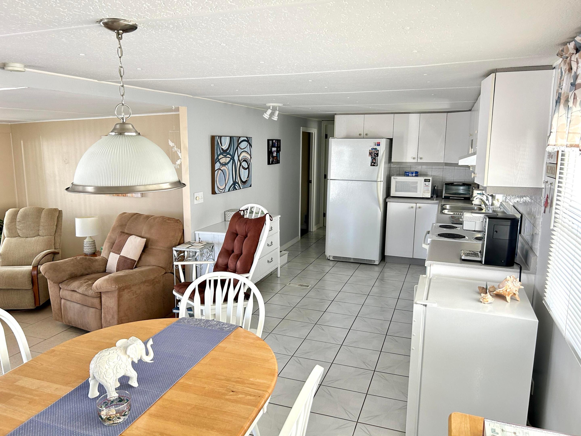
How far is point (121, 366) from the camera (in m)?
1.62
